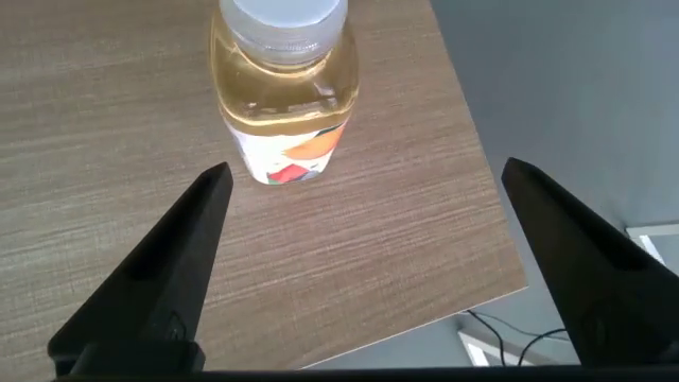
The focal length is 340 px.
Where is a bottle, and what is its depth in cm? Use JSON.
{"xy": [283, 58], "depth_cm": 11.5}
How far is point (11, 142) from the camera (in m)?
0.24
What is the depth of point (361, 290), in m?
0.26
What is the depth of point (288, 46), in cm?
10.9
